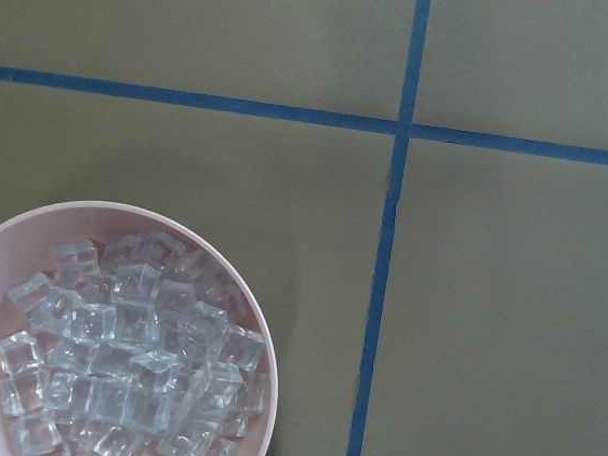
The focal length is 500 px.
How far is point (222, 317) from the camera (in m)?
0.30
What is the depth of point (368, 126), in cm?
36.1
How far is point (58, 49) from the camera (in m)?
0.37
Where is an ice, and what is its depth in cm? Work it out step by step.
Location: (18, 353)
Opposite edges: (13, 335), (25, 369)
Span in pixels = √((25 - 13)² + (369 - 335)²) = 36 px
True span ≈ 2.4 cm
Distance = focal length · true span / span in pixels = 500 · 2.4 / 36 = 33.3 cm
